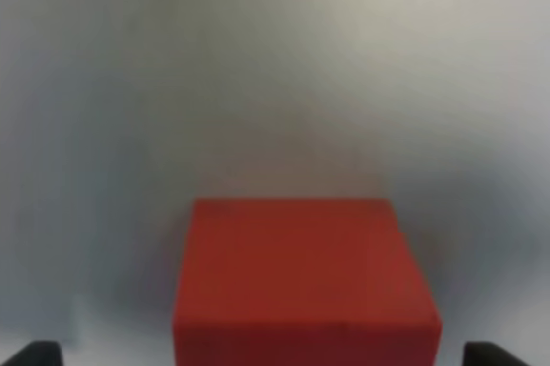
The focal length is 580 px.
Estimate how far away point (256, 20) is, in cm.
11.1
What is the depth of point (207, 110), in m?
0.121
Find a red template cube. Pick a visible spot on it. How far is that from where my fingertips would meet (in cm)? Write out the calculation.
Where the fingertips would meet: at (266, 361), depth: about 12.4 cm
Red template cube: at (307, 326), depth: about 9.7 cm
Ahead = object depth - fingertip depth = 9.7 - 12.4 = -2.7 cm
Right of the fingertips: about 0.6 cm
Down from the fingertips: about -1.2 cm
Straight-line distance = sqrt(ahead^2 + right^2 + down^2) = sqrt((-2.7)^2 + 0.6^2 + (-1.2)^2) = 3.0 cm
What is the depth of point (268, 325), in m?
0.096
